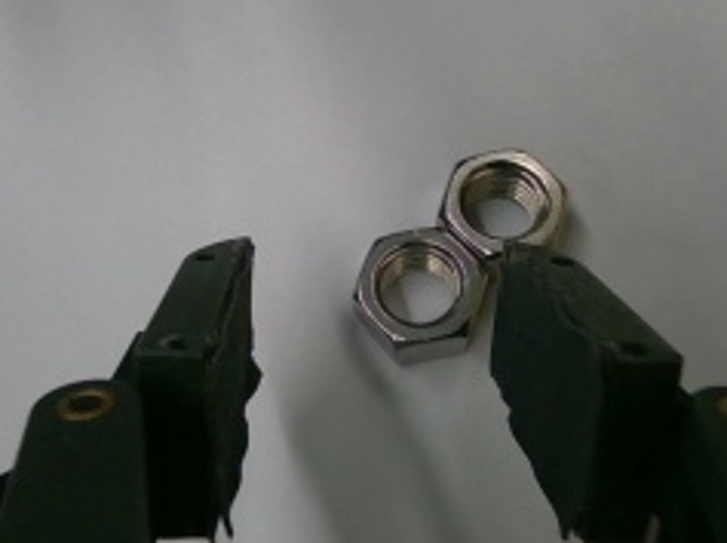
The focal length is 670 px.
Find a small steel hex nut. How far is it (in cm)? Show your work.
Pixel: (421, 250)
Edge pixels: (396, 360), (439, 232)
Apparent size = √((439 − 396)² + (360 − 232)²) = 135 px
Real size ≈ 2.3 cm
Distance from the camera = focal length × real size ÷ apparent size = 670 × 2.3 ÷ 135 = 11.4 cm
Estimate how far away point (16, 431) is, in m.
0.126
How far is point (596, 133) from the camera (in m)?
0.134
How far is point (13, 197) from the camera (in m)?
0.147
